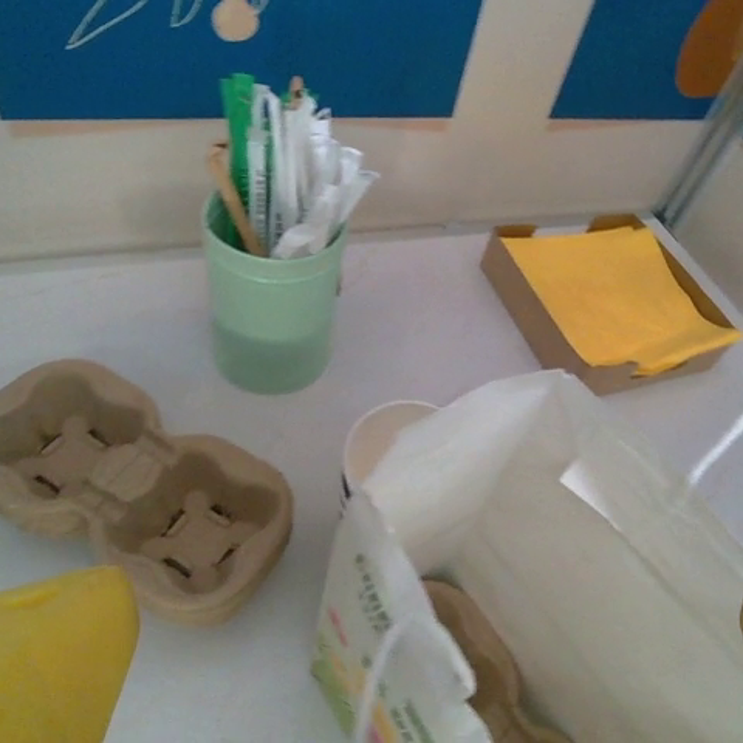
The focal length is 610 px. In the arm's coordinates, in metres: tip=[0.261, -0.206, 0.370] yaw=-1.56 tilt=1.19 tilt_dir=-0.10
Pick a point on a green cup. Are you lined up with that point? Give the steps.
Green cup: at (270, 302)
Going straight down, the gripper lands: below the picture
Gap right in the picture ≈ -0.066 m
Gap up in the picture ≈ 0.302 m
Picture right, in the arm's axes = (cos(yaw), sin(yaw)) = (cos(-1.56), sin(-1.56)) = (0.011, -1.000)
Picture up, in the arm's axes = (-sin(yaw), cos(yaw)) = (1.000, 0.011)
Move = gap right × picture right + gap up × picture up = -0.066 × (0.011, -1.000) + 0.302 × (1.000, 0.011) = (0.301, 0.069) m
Goal = tip + move = (0.261, -0.206) + (0.301, 0.069) = (0.562, -0.137) m
Length of the move = √(0.301² + 0.069²) = 0.309 m
Lined up (within 0.02 m)? 0.309 ≥ 0.02, so no
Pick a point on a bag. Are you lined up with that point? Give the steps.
Bag: at (522, 496)
Going straight down, the gripper lands: below the picture
Gap right in the picture ≈ 0.090 m
Gap up in the picture ≈ 0.127 m
Picture right, in the arm's axes = (cos(yaw), sin(yaw)) = (cos(-1.56), sin(-1.56)) = (0.011, -1.000)
Picture up, in the arm's axes = (-sin(yaw), cos(yaw)) = (1.000, 0.011)
Move = gap right × picture right + gap up × picture up = 0.090 × (0.011, -1.000) + 0.127 × (1.000, 0.011) = (0.128, -0.089) m
Goal = tip + move = (0.261, -0.206) + (0.128, -0.089) = (0.389, -0.295) m
Length of the move = √(0.128² + (-0.089)²) = 0.156 m
Lined up (within 0.02 m)? 0.156 ≥ 0.02, so no
